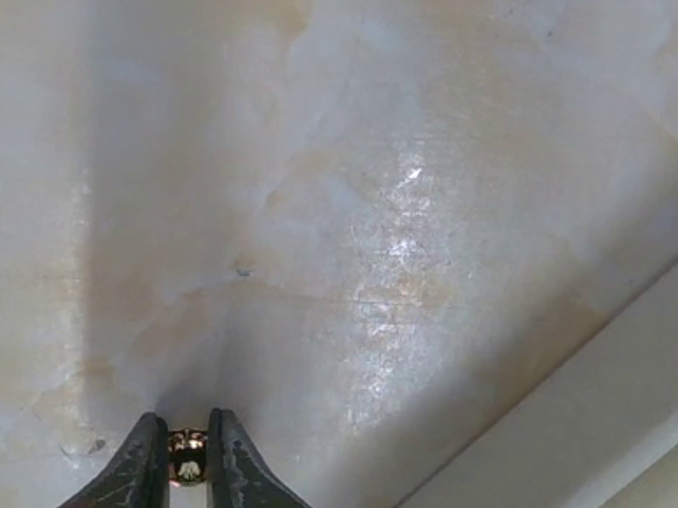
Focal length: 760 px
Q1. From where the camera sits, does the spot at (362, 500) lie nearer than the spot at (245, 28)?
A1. No

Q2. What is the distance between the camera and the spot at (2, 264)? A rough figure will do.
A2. The camera is 13 cm from the spot at (2, 264).

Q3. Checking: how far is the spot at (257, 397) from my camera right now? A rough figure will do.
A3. Roughly 15 cm.

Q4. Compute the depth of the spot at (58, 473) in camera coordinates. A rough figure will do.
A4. The camera is 14 cm from the spot at (58, 473).

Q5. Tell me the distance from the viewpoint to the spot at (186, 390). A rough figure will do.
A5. Estimated at 14 cm.

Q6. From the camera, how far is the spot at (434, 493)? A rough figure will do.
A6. The camera is 15 cm from the spot at (434, 493).

